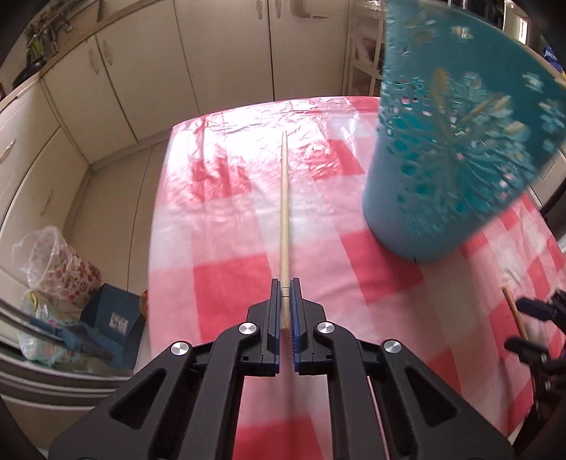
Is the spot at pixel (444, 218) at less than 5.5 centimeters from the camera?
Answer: No.
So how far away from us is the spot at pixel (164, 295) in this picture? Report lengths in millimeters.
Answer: The spot at pixel (164, 295) sits about 128 millimeters away.
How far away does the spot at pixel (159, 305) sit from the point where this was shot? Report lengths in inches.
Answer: It's 4.9 inches away.
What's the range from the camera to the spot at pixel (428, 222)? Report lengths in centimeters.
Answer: Its depth is about 10.5 centimeters.
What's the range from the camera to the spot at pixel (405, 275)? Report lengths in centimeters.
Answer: 13.7 centimeters, roughly.
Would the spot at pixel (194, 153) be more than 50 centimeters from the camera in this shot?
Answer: No.
